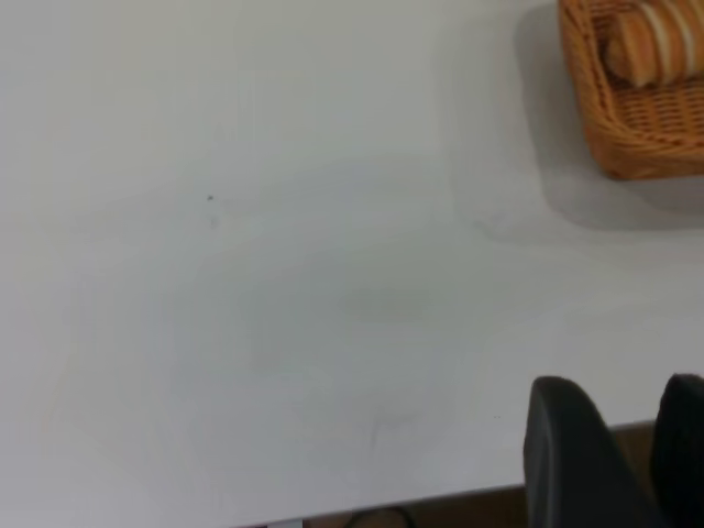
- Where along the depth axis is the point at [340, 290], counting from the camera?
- about 45.2 cm
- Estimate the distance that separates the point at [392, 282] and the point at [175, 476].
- about 18.3 cm
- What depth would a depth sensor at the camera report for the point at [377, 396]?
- about 42.2 cm
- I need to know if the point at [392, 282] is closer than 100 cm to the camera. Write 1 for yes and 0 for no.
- 1
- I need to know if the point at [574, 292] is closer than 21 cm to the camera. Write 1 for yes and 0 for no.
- 0
